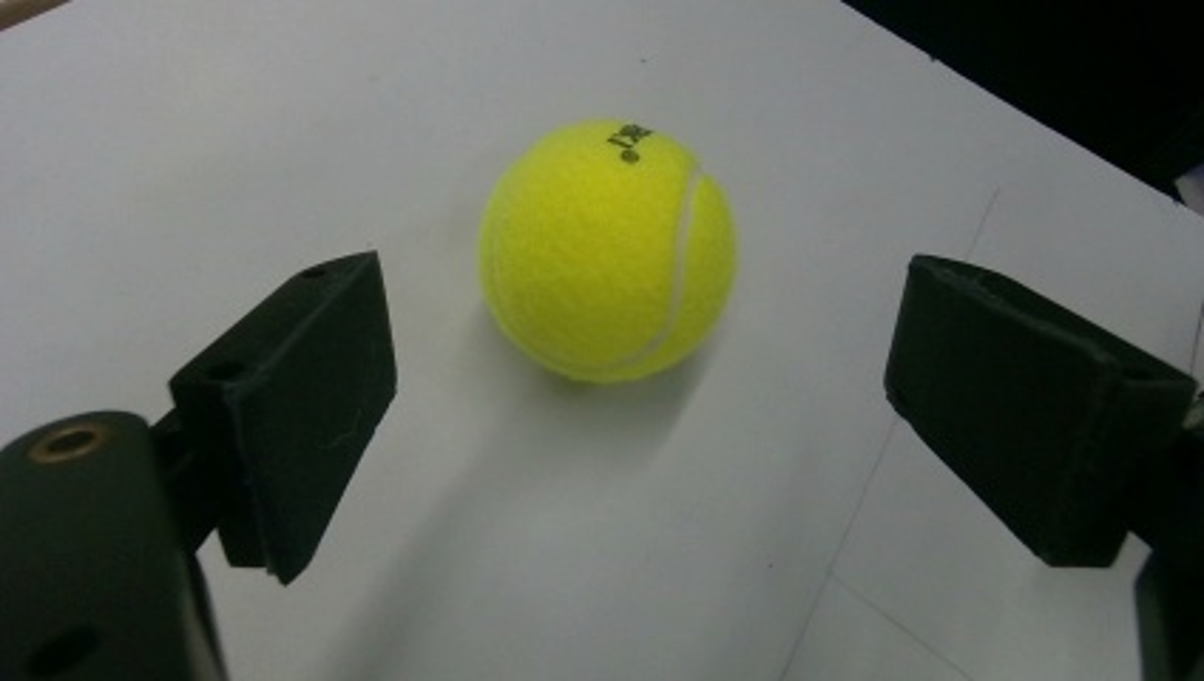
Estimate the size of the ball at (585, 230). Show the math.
Real size ≈ 6.2 cm
Endpoints: (516, 161), (699, 344)
Apparent size = √((699 - 516)² + (344 - 161)²) = 259 px
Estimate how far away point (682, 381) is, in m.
0.19
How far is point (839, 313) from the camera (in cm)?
21.4
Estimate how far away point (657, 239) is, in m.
0.13
